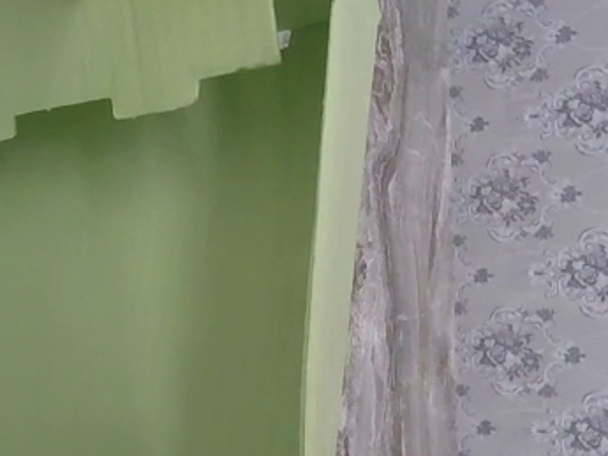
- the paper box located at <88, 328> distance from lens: 155 mm
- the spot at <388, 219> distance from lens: 403 mm
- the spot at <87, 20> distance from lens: 121 mm
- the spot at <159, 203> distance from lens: 158 mm
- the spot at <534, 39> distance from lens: 514 mm
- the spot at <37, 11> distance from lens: 125 mm
